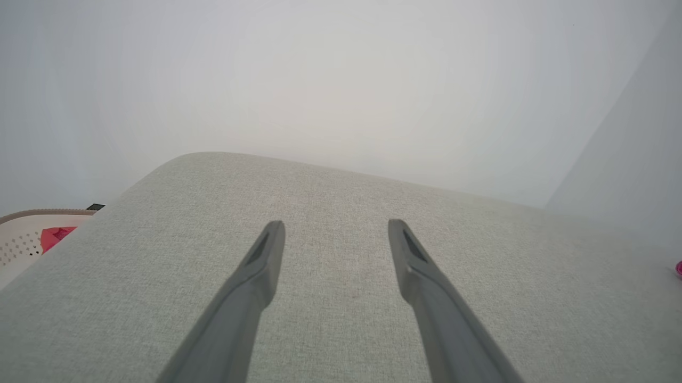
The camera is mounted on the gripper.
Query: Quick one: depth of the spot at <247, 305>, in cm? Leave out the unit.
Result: 7.2
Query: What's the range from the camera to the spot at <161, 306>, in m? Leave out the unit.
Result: 0.215
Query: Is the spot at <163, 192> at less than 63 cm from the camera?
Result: Yes
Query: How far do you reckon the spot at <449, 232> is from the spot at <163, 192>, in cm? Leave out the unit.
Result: 40.4
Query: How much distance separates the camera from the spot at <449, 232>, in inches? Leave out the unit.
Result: 14.1
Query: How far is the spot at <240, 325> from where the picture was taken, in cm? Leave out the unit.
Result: 6.7
